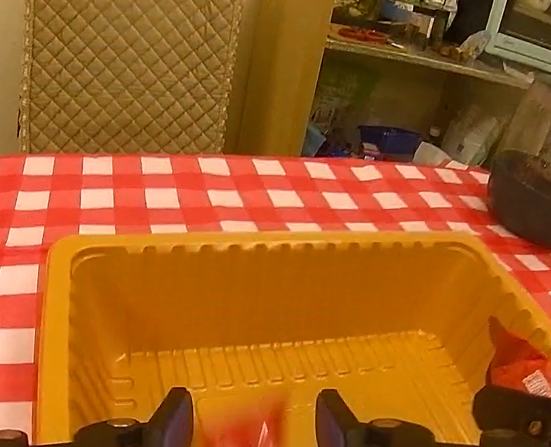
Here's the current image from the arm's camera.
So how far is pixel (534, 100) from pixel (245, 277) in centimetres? 35.9
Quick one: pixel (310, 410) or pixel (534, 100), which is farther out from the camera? pixel (534, 100)
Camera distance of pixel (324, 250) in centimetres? 30.9
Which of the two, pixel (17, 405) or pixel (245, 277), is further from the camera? pixel (245, 277)
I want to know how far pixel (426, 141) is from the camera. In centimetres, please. 143.0
